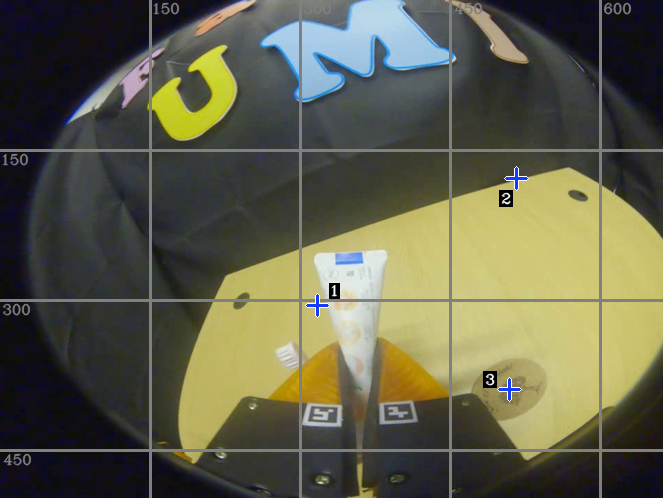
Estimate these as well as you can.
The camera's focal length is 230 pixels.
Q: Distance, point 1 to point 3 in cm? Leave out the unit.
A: 34.0
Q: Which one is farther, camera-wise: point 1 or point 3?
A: point 1
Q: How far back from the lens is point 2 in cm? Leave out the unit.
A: 40.9
